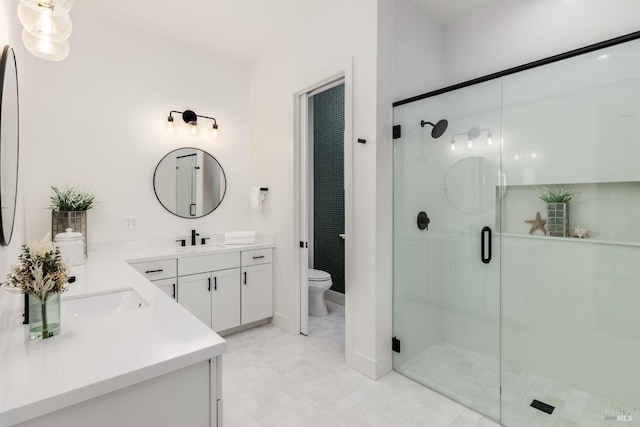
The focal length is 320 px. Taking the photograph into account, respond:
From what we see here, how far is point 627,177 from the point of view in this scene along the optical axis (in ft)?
5.39

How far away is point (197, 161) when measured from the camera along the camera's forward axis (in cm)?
330

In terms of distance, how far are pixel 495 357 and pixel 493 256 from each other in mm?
647

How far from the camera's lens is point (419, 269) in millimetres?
2439

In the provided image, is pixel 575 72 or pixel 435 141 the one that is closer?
pixel 575 72

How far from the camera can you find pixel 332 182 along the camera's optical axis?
3.99m

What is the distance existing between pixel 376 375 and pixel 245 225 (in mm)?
2133

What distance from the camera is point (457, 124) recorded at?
221cm

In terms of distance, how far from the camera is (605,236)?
1726 millimetres

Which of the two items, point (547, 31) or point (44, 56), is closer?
point (44, 56)

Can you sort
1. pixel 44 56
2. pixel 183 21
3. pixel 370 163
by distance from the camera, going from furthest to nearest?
pixel 183 21
pixel 370 163
pixel 44 56

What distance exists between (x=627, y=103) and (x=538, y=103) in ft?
1.31

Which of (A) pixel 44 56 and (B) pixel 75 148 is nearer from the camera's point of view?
(A) pixel 44 56

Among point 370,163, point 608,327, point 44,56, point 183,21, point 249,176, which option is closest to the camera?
point 44,56

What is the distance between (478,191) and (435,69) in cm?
135

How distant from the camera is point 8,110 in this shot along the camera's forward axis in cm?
144

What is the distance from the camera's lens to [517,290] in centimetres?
201

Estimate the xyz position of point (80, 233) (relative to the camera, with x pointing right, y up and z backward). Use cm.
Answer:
(-180, -15, -238)

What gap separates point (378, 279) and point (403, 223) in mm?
477

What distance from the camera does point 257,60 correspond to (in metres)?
3.53

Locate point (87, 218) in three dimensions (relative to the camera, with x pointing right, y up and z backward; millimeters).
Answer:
(-1976, -43, -2691)

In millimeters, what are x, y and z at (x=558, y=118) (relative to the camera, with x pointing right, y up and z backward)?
(1412, 562, -1874)

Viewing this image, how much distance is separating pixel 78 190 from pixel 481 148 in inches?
124
